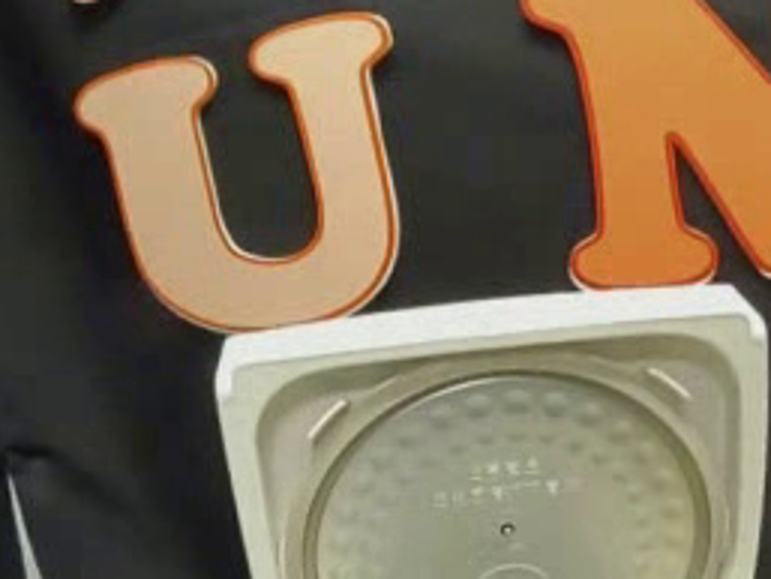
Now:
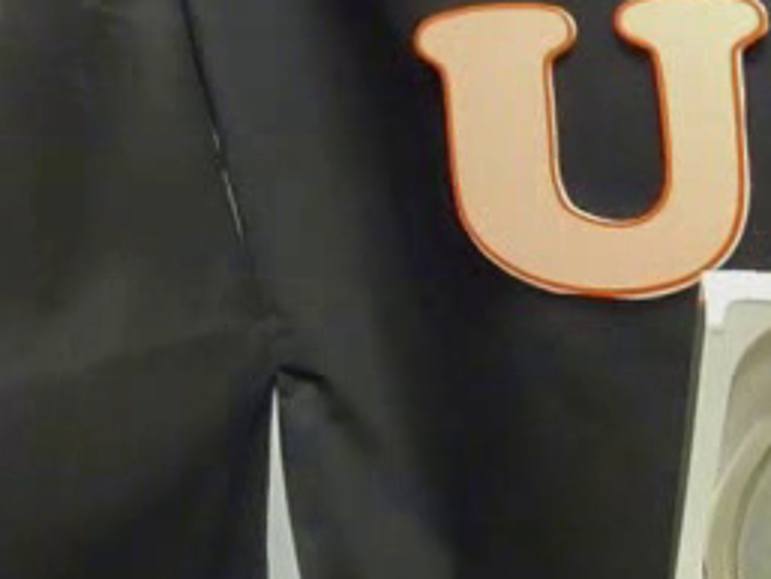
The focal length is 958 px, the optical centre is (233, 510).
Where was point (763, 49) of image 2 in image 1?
[391, 63]
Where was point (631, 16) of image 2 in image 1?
[264, 54]
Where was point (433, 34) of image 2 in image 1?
[90, 102]
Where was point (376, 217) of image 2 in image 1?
[77, 284]
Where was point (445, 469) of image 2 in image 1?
[183, 516]
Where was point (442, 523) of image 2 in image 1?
[193, 567]
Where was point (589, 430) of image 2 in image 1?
hidden
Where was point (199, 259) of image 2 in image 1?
out of view
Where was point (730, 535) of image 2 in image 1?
out of view
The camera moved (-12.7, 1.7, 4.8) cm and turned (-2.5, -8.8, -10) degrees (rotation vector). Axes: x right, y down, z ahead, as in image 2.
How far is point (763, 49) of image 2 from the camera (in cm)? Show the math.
In image 1: (391, 63)
Lens distortion: too large to triangulate
Depth by eye ≈ 63.3 cm
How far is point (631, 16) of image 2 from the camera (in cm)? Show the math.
In image 1: (264, 54)
Lens distortion: too large to triangulate
Depth by eye ≈ 70.3 cm
